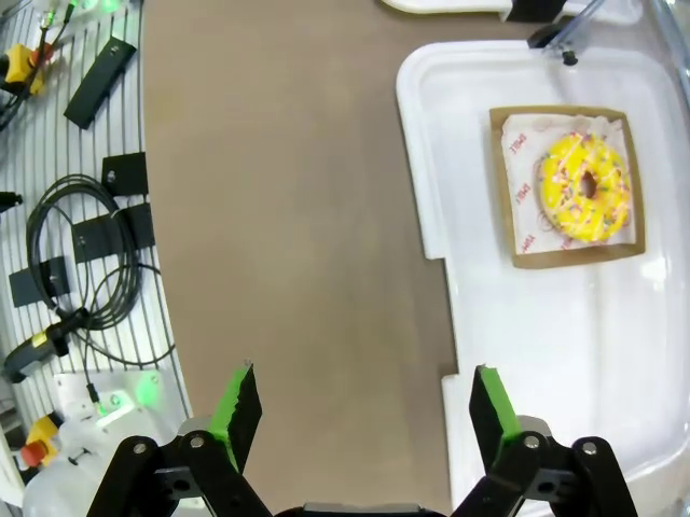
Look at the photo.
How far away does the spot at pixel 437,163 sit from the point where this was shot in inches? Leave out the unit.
12.5

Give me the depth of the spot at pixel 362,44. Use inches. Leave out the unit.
12.5

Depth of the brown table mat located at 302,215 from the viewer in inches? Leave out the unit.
13.0

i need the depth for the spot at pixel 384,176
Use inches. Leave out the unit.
12.8

